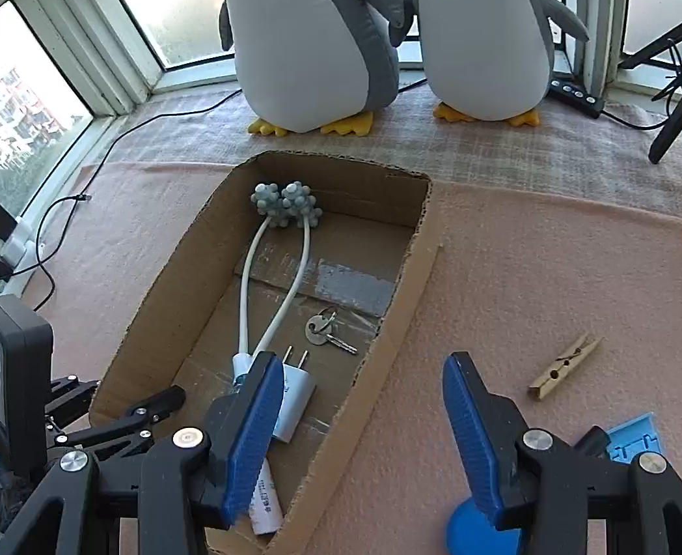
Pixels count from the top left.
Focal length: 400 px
Say whether the spot at pixel column 103, row 17 sits closer to the lens than the spot at pixel column 678, row 228 does. Answer: nope
Estimate the real-world distance between the spot at pixel column 349, row 135 and the spot at pixel column 340, row 421. [inches] Answer: roughly 11.6 inches
Which sits in front relative to the camera, the spot at pixel column 349, row 135 or the spot at pixel column 340, row 421? Answer: Going with the spot at pixel column 340, row 421.
In terms of distance to the camera, which is greater: the spot at pixel column 668, row 494 or the spot at pixel column 438, row 105? Answer: It's the spot at pixel column 438, row 105.
Find the distance between the spot at pixel column 602, row 106 and the camera. [inches] Answer: Around 12.2 inches.
